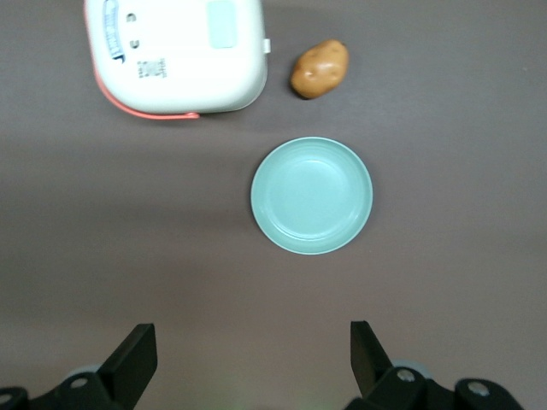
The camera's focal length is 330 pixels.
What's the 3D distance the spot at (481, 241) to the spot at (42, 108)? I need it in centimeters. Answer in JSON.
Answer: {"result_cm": 78.3}
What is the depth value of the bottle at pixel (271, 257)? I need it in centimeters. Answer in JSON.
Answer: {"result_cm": null}
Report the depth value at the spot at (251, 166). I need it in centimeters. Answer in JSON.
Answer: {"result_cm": 55.4}
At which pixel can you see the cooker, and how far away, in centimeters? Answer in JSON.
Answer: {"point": [175, 56], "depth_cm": 34.9}
